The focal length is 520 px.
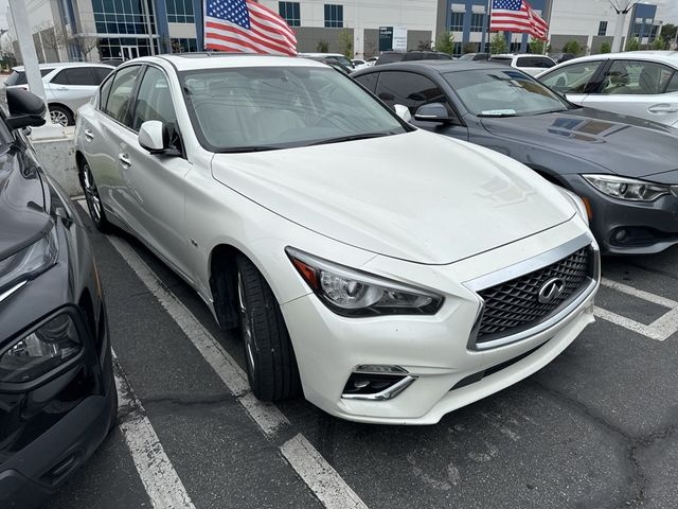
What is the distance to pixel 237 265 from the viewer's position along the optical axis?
246cm

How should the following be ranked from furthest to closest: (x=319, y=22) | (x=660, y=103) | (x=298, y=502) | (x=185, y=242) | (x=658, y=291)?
(x=319, y=22)
(x=660, y=103)
(x=658, y=291)
(x=185, y=242)
(x=298, y=502)

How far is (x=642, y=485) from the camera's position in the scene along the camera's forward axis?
2.07m

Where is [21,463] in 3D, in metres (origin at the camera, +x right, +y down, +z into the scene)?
(-0.89, 0.59, 1.46)

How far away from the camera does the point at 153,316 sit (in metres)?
3.51

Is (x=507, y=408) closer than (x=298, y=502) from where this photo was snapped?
No

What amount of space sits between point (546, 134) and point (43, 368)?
3.94 metres

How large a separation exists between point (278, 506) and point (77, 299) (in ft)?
3.55

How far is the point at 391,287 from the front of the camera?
1950mm

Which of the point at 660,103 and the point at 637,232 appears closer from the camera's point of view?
the point at 637,232

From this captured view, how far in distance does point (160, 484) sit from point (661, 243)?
3702 mm

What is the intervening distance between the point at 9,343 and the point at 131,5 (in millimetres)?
56621

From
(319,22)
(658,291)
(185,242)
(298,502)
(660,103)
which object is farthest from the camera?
(319,22)

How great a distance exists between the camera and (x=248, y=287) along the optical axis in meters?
2.31

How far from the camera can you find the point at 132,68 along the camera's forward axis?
4152 millimetres

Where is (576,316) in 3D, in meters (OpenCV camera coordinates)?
(1.12, 0.29, 2.44)

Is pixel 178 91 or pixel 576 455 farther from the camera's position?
pixel 178 91

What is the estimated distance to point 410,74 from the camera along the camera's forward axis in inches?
212

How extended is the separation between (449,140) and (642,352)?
68.1 inches

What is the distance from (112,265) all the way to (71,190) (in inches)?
105

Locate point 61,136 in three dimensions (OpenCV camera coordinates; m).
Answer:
(-3.38, -1.44, 6.34)

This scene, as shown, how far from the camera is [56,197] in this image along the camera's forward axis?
224cm

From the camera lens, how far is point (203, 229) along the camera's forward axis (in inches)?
104
